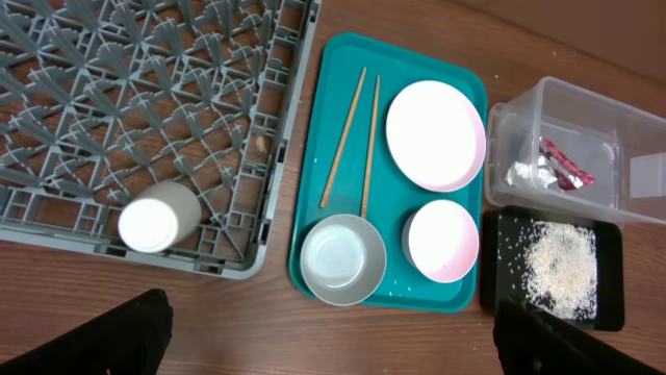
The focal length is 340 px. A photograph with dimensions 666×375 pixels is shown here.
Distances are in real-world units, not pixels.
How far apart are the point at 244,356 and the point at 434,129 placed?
44.9 cm

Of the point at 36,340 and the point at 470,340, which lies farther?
the point at 470,340

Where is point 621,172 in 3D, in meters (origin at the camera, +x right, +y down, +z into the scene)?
(0.575, -0.032, 0.669)

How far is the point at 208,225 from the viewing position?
44.1 cm

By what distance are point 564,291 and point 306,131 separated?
53.8 cm

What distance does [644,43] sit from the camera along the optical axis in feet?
2.161

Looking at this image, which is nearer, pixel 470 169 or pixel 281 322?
pixel 281 322

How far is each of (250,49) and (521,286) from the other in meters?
0.583

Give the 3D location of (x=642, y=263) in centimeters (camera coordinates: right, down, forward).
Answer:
(61.7, 14.9, 67.0)

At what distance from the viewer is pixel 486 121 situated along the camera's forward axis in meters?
0.605

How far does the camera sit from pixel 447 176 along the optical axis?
1.844 ft

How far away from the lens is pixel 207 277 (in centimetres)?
44.7

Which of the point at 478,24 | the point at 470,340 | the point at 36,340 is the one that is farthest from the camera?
the point at 478,24

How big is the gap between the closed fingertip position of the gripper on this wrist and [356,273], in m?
0.410

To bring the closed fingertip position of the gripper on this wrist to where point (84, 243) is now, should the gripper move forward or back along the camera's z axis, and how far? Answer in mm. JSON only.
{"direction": "forward", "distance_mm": 232}

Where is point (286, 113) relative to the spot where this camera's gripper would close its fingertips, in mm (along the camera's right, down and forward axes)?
(-57, -124, 313)

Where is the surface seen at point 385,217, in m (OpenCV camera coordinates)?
(0.079, 0.045, 0.528)

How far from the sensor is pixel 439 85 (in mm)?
565

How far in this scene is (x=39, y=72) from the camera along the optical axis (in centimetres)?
34.7

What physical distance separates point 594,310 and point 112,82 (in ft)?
2.833

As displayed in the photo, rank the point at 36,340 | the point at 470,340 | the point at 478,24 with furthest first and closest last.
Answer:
the point at 478,24
the point at 470,340
the point at 36,340

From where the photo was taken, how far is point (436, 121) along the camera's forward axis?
57.2 centimetres

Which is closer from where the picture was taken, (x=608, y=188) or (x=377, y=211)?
(x=377, y=211)

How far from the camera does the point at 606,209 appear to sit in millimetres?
544

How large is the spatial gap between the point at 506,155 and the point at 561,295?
274 millimetres

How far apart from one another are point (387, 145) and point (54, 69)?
1.481 feet

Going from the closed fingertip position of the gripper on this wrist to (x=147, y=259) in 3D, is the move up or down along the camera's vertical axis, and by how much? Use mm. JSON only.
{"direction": "down", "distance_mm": 38}
